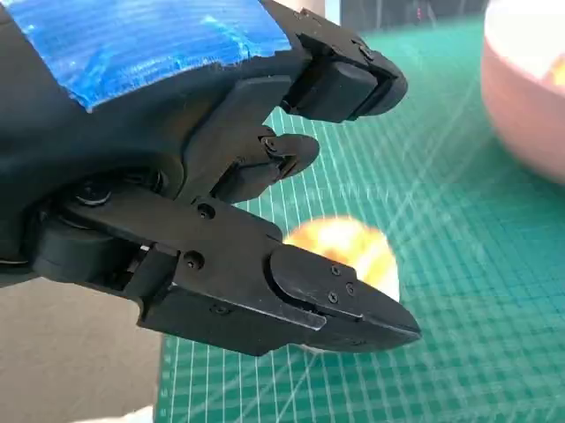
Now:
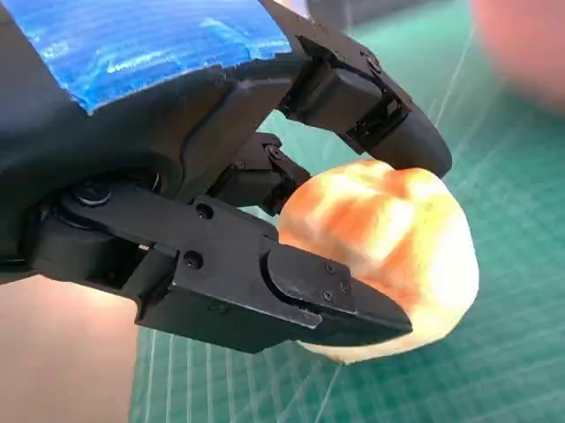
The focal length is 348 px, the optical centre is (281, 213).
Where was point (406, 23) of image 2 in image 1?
[429, 35]
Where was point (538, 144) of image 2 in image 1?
[501, 195]
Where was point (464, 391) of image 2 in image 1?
[396, 372]
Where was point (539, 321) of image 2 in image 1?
[457, 334]
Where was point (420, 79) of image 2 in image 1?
[427, 105]
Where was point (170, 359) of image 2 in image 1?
hidden
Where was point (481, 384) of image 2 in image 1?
[408, 369]
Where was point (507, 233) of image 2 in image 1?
[455, 266]
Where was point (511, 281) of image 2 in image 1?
[448, 303]
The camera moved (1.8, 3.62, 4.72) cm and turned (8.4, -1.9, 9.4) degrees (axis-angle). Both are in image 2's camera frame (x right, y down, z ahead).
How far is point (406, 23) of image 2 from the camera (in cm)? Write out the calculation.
In image 1: (429, 35)
Lens distortion: small
Without the rotation = (429, 35) rotated by (-8.4, 1.9, -9.4) degrees = (407, 72)
Shift in y = 72 − 23 = 49 px
Pixels from centre = 72 − 213 = -141 px
Depth = (focal length × move down − pixels from centre × move ahead) / shift = (348 × 3.62 − (-141) × 4.72) / 49 = (1259.76 − (-665.52)) / 49 = 1925.28 / 49 = 39.3 cm
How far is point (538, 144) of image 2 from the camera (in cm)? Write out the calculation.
In image 1: (501, 195)
Lens distortion: small
Without the rotation = (501, 195) rotated by (-8.4, 1.9, -9.4) degrees = (515, 209)
Shift in y = 209 − 144 = 65 px
Pixels from centre = 209 − 213 = -4 px
Depth = (focal length × move down − pixels from centre × move ahead) / shift = (348 × 3.62 − (-4) × 4.72) / 65 = (1259.76 − (-18.88)) / 65 = 1278.64 / 65 = 19.7 cm
